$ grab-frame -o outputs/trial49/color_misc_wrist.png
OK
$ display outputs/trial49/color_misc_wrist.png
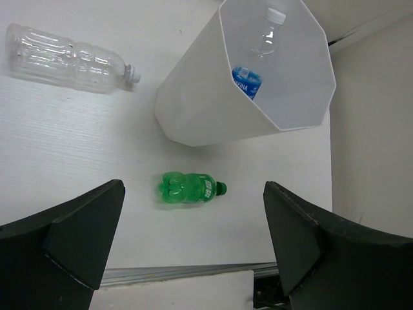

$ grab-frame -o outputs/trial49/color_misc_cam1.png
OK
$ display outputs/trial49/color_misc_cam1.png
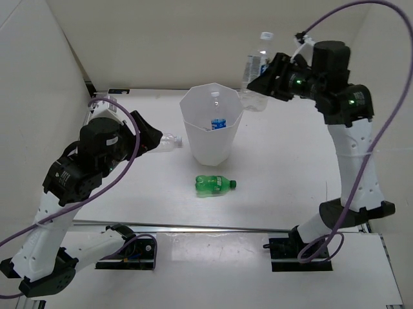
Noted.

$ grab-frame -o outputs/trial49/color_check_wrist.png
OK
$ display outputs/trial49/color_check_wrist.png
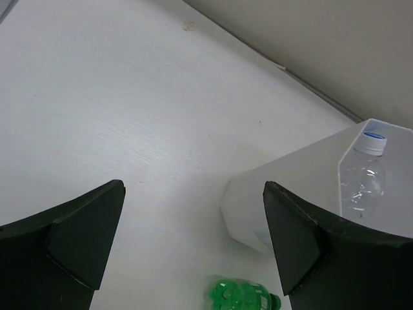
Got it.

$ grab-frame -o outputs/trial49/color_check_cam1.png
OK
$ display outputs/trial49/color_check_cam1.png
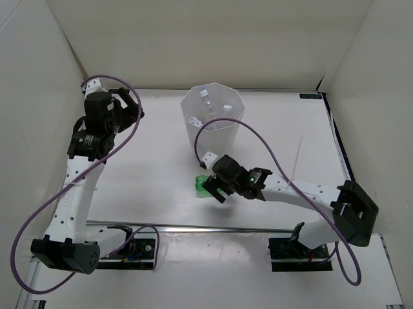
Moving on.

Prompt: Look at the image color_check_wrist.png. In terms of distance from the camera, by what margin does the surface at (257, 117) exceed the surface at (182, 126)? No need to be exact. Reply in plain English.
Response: Looks like 8 centimeters.

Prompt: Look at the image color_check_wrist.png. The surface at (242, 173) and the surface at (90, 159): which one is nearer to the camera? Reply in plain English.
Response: The surface at (90, 159) is closest.

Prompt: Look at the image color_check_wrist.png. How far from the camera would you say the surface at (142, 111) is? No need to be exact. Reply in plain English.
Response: It's 47 centimeters away.

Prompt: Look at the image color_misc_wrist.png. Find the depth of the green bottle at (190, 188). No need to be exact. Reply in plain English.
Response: The camera is 49 centimeters from the green bottle at (190, 188).

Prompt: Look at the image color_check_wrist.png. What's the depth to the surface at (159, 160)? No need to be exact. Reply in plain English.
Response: Maybe 47 centimeters.

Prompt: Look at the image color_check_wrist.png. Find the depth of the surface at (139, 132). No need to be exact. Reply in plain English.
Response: The camera is 47 centimeters from the surface at (139, 132).

